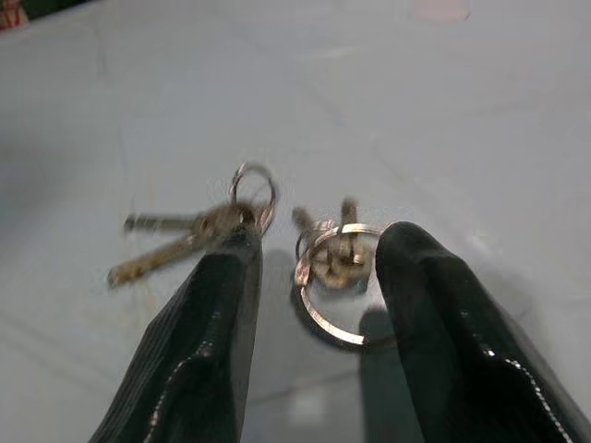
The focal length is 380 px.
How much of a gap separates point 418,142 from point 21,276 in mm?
178

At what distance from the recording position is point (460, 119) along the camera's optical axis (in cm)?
19.5

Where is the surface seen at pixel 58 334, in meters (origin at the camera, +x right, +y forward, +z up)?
(-0.076, 0.120, -0.038)

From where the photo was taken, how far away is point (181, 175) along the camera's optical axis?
17.5 centimetres

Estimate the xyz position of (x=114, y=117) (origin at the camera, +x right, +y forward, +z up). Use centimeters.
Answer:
(-10.8, 22.4, 6.1)

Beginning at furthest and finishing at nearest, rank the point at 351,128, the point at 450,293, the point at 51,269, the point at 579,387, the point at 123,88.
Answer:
the point at 123,88, the point at 351,128, the point at 51,269, the point at 579,387, the point at 450,293

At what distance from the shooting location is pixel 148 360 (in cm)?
6.1

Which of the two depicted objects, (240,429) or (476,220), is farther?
(476,220)

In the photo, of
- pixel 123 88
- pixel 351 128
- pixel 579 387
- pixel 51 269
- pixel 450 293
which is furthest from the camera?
pixel 123 88

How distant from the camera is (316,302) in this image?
0.12 meters

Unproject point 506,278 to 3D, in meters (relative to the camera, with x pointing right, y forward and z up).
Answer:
(0.069, 0.120, -0.020)

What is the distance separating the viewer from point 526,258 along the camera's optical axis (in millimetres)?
125

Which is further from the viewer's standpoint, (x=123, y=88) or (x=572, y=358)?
(x=123, y=88)

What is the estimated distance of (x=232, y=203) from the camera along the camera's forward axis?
153mm

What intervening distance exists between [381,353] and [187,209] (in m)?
0.10

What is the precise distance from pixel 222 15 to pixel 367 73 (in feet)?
0.66

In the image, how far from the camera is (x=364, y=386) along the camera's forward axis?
0.326ft

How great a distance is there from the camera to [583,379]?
3.79 inches

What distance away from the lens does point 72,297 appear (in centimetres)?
13.0

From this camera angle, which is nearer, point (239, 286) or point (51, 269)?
point (239, 286)

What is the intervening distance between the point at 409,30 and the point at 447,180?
0.20m

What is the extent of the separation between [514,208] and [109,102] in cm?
23.7

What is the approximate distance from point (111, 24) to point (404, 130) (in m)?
0.34
